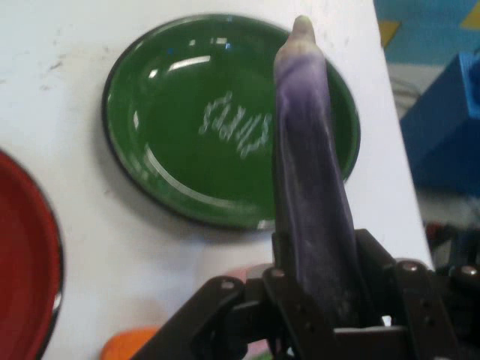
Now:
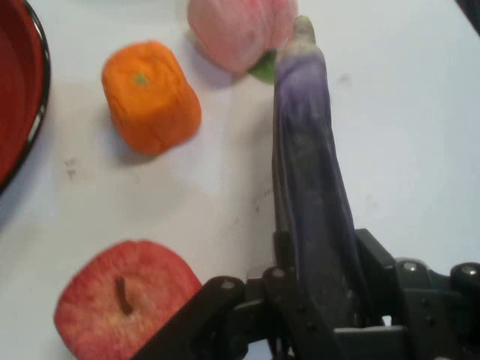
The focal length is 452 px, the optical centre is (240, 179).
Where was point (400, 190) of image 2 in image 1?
out of view
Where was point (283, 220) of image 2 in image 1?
moved
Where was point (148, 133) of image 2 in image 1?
out of view
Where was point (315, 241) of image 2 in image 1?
moved
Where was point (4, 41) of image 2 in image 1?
[26, 261]
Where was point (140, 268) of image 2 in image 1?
out of view
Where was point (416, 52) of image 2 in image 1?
out of view
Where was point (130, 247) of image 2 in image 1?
out of view
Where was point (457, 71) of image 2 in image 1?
out of view
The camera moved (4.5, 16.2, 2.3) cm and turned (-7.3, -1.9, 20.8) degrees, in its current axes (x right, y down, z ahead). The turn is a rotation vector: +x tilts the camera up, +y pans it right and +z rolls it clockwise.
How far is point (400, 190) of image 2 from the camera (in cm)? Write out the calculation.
In image 1: out of view, so can't triangulate
Estimated depth ≈ 29.4 cm
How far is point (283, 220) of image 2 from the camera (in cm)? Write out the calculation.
In image 1: it moved, so can't triangulate
Estimated depth ≈ 17.8 cm
